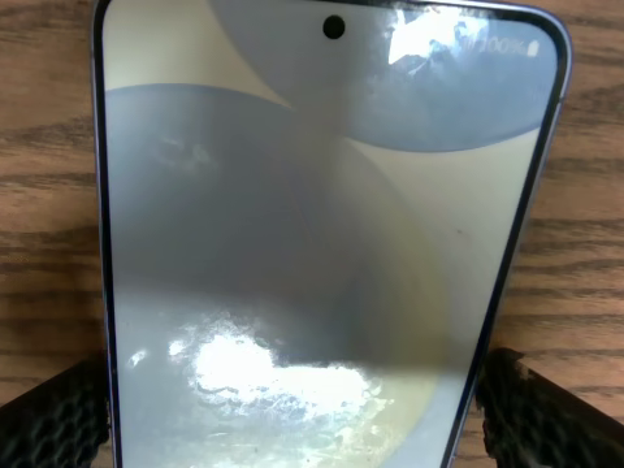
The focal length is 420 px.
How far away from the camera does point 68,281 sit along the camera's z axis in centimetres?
8.4

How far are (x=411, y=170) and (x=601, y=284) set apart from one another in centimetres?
5.2

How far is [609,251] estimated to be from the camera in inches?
3.53

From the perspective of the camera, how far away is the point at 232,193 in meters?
0.073

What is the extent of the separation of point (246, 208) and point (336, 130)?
2.0 cm

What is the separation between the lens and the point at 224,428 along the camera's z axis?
0.292ft

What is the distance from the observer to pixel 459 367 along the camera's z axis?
89 millimetres

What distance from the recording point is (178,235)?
0.247 ft

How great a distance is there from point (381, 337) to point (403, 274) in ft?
0.046

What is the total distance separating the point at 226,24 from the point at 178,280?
0.148 ft

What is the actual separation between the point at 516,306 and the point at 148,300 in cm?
7.6

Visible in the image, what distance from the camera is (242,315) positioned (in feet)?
0.267

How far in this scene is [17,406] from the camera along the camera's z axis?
0.067m

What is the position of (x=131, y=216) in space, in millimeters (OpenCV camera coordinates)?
(-32, -3, 74)

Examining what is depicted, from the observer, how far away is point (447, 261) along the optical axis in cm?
8.1

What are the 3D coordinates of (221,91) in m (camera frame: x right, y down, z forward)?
(-0.015, -0.023, 0.068)

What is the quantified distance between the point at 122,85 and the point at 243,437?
0.074m

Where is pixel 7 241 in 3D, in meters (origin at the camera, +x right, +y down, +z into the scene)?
(-0.061, 0.001, 0.080)
